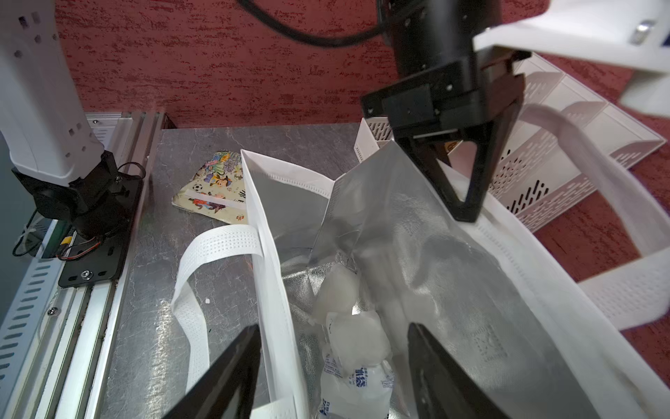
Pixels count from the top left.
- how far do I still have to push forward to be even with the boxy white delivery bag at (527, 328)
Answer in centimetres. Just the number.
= 4.2
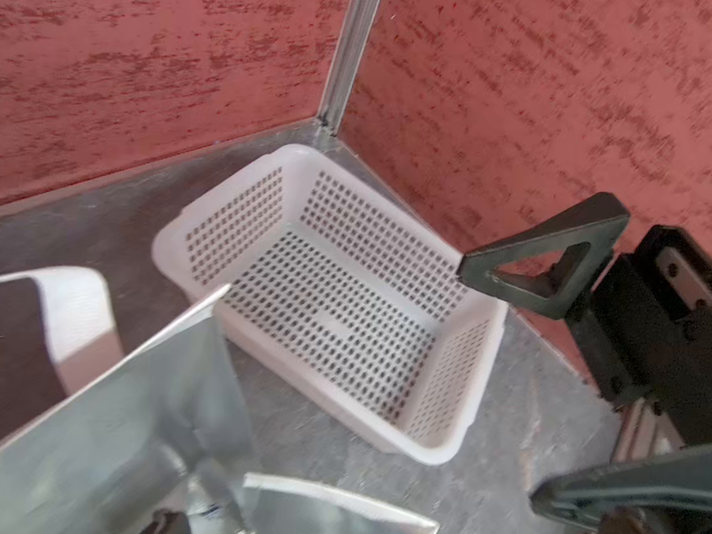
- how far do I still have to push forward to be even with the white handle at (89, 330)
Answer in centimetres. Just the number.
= 8.7
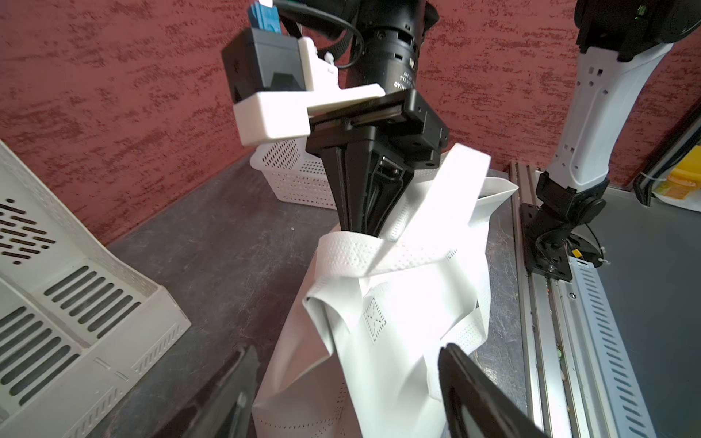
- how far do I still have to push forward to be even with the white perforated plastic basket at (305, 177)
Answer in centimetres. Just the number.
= 38.6
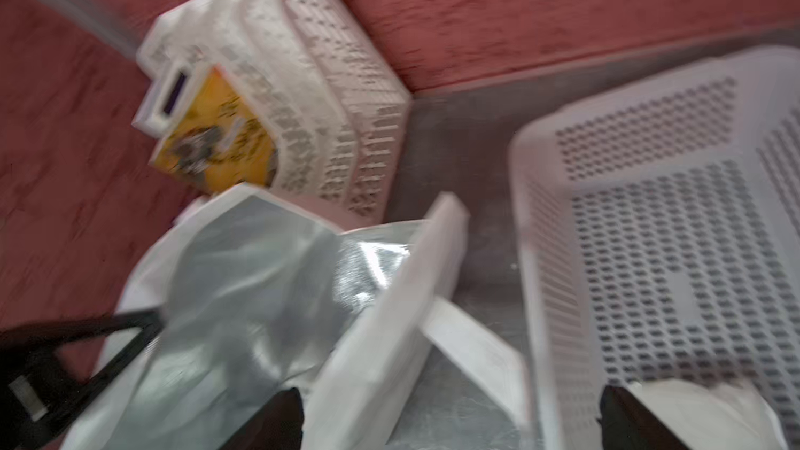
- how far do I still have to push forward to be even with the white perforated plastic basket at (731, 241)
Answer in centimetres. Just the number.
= 24.2
